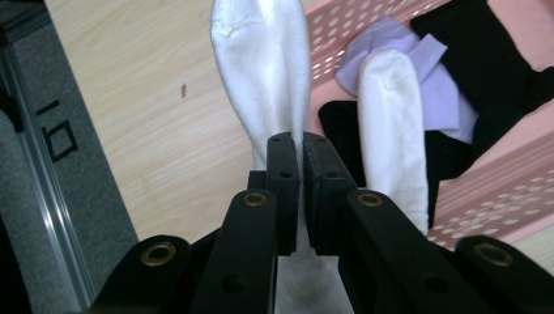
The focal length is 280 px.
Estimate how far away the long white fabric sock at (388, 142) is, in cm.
22.6
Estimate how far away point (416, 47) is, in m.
0.263
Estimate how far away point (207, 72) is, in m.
0.307
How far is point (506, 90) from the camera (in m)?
0.252
